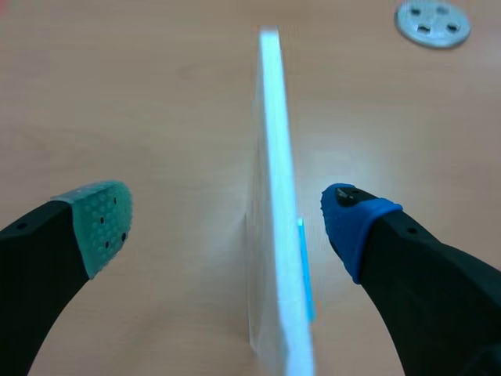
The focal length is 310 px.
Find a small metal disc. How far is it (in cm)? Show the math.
Location: (432, 21)
Opposite edges: (395, 24), (470, 24)
Size in the image = 470 - 395 = 75 px
True size ≈ 8.7 cm
Distance from the camera = focal length * true size / size in the image = 310 * 8.7 / 75 = 36.0 cm
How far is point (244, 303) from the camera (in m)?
0.209
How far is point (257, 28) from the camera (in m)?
0.332
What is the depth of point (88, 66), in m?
0.294
